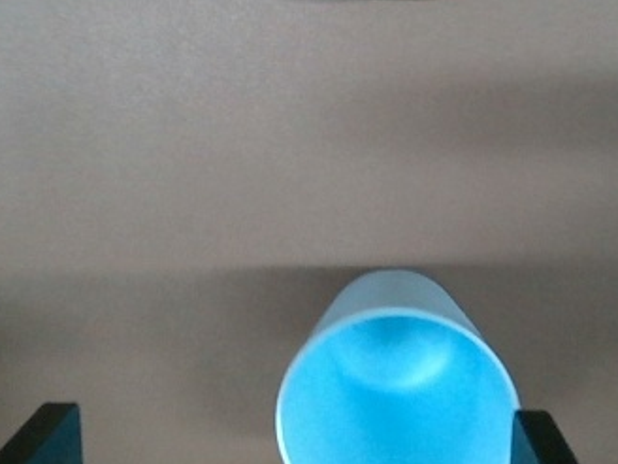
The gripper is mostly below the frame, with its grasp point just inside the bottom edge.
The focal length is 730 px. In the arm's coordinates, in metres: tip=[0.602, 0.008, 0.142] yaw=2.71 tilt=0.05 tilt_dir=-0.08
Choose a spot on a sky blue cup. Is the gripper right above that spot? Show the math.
Sky blue cup: at (398, 400)
Where the gripper would land: (324, 335)
Offset right in the image ~ 0.025 m
Offset up in the image ~ -0.050 m
Image right, in the arm's axes = (cos(yaw), sin(yaw)) = (cos(2.71), sin(2.71)) = (-0.908, 0.418)
Image up, in the arm's axes = (-sin(yaw), cos(yaw)) = (-0.418, -0.908)
Move = offset right * image right + offset up * image up = 0.025 * (-0.908, 0.418) + (-0.050) * (-0.418, -0.908) = (-0.002, 0.056) m
Target = tip + move = (0.602, 0.008) + (-0.002, 0.056) = (0.600, 0.064) m
Distance to move = sqrt((-0.002)**2 + 0.056**2) = 0.056 m
Lined up (within 0.02 m)? 0.056 >= 0.02, so no
